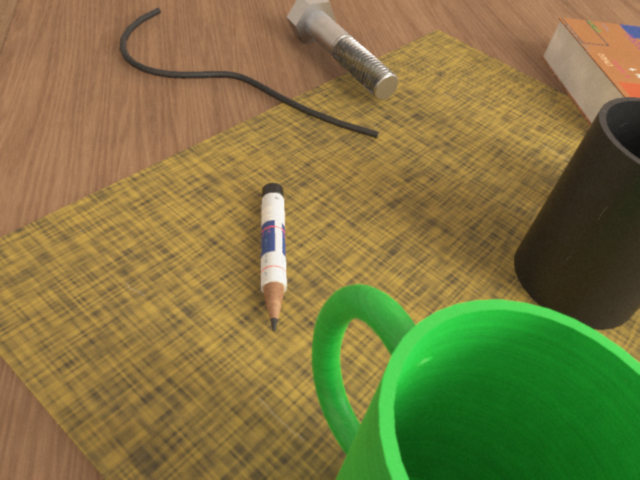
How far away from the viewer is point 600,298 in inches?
10.35

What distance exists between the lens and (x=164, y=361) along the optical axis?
23.1 centimetres

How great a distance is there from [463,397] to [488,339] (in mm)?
30

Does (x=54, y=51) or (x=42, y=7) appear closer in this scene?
(x=54, y=51)

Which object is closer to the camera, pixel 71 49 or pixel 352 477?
pixel 352 477

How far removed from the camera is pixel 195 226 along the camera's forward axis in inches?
11.24

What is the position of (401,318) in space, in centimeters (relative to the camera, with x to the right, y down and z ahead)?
(2.1, 2.0, 14.7)

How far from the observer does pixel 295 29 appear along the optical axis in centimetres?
42.8

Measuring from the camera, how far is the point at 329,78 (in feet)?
1.34

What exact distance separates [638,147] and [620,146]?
0.06 m

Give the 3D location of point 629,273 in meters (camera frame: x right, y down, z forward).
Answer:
(0.136, 0.015, 0.249)

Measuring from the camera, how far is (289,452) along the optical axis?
21.3 cm

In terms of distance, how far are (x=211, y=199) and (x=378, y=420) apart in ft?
0.69

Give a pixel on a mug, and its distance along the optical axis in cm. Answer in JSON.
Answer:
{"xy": [480, 394], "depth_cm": 16.4}

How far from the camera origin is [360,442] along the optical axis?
0.13m

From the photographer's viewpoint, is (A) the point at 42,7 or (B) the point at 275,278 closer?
(B) the point at 275,278

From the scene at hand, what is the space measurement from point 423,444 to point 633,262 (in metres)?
0.13

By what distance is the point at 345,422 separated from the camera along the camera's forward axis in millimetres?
192
